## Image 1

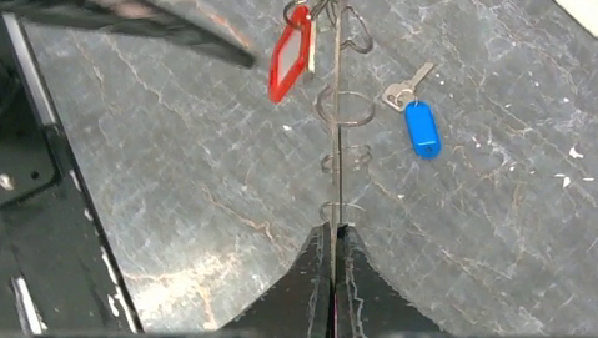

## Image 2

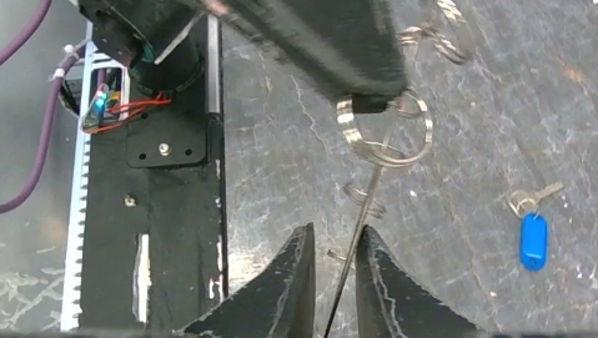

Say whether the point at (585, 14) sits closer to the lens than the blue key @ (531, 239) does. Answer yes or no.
no
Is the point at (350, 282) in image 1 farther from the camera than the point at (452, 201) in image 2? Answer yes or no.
no
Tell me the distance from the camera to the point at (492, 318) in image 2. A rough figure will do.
about 42 cm
